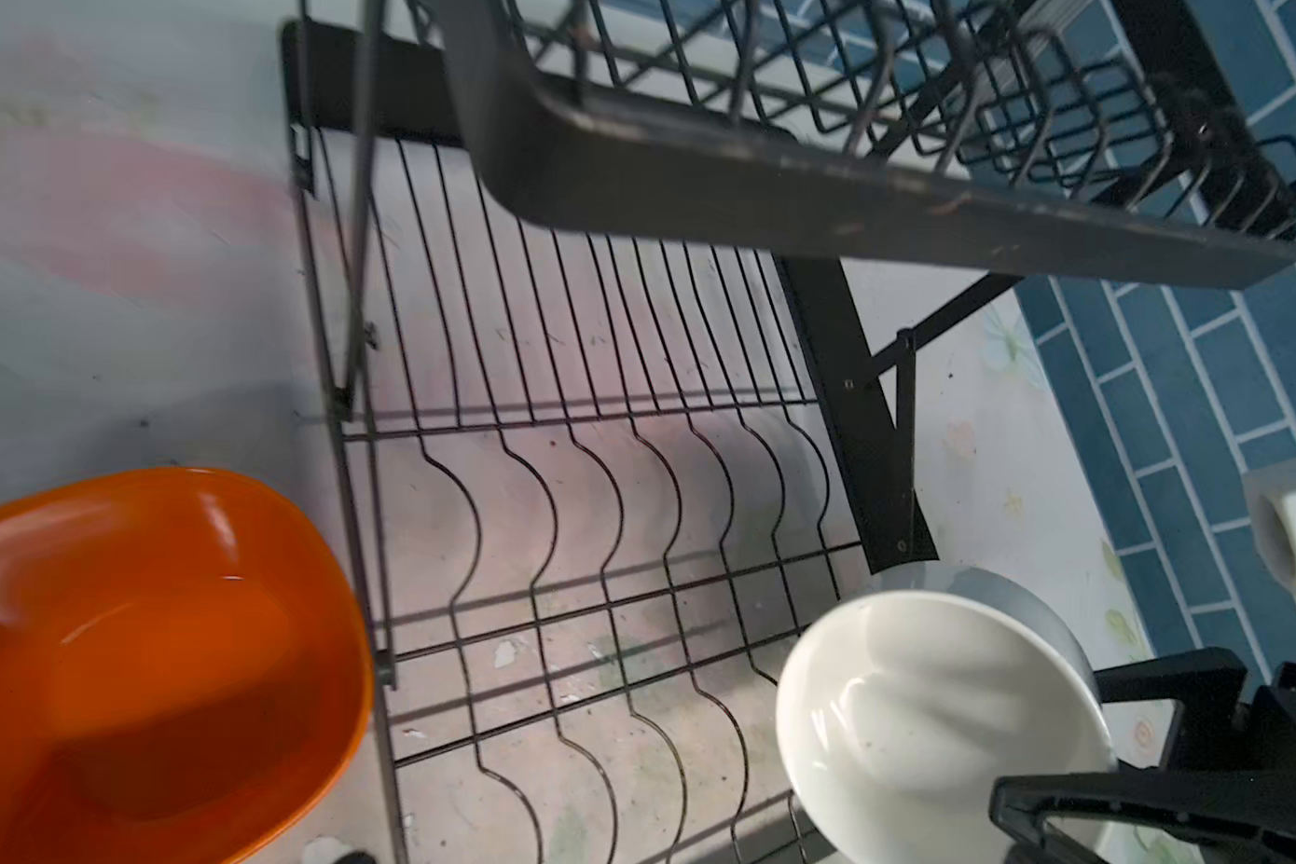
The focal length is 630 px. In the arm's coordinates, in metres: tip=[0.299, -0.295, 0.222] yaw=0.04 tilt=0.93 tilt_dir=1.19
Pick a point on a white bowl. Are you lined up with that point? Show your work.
White bowl: at (928, 753)
Going straight down, the gripper lands at: (453, 791)
Error right in the image ~ 0.159 m
Error up in the image ~ 0.013 m
Image right, in the arm's axes = (cos(yaw), sin(yaw)) = (cos(0.04), sin(0.04)) = (0.999, 0.040)
Image up, in the arm's axes = (-sin(yaw), cos(yaw)) = (-0.040, 0.999)
Move = error right * image right + error up * image up = 0.159 * (0.999, 0.040) + 0.013 * (-0.040, 0.999) = (0.158, 0.019) m
New position = tip + move = (0.299, -0.295) + (0.158, 0.019) = (0.457, -0.276) m
Length of the move = sqrt(0.158**2 + 0.019**2) = 0.159 m
Lined up (within 0.02 m)? 0.159 >= 0.02, so no
